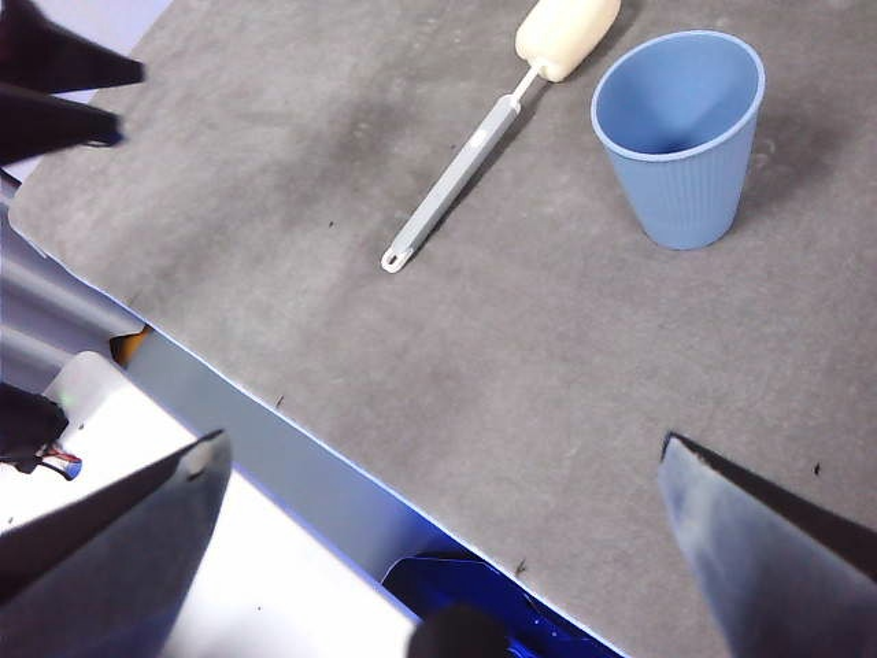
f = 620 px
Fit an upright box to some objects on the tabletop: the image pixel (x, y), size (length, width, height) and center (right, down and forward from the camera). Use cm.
- blue plastic cup: [674, 118], [7.8, 7.6, 10.9], [13.6, -9.6, 34.7] cm

